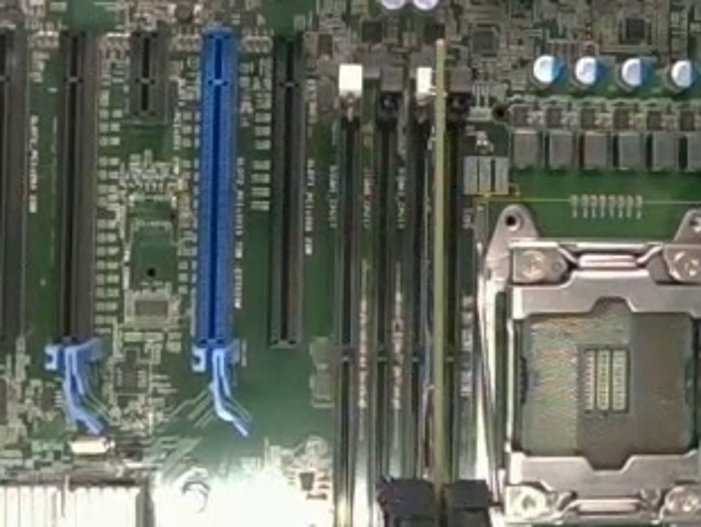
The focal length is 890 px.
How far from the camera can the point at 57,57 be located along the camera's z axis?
26.1 cm

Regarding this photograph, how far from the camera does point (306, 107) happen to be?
262 millimetres

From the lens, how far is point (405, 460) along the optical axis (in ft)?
0.88

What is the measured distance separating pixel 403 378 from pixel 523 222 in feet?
0.19

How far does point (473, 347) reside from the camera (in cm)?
26.6

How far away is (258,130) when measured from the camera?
0.26 m

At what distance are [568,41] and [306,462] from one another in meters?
0.15

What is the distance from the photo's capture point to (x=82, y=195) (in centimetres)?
26.3

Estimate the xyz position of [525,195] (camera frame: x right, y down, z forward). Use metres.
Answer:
(0.053, -0.020, 0.264)

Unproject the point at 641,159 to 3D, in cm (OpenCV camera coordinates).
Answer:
(8.8, -3.1, 26.2)

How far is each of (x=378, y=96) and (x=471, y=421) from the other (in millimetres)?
100

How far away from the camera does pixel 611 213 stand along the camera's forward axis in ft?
0.87

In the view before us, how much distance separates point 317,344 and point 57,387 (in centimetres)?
7.7

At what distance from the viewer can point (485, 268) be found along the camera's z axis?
26.1 centimetres

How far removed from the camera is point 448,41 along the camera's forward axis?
261 millimetres

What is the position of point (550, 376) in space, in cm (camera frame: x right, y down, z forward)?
(6.0, 3.3, 26.6)

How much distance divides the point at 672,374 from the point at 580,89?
0.09 meters

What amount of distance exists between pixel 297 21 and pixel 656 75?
110 mm
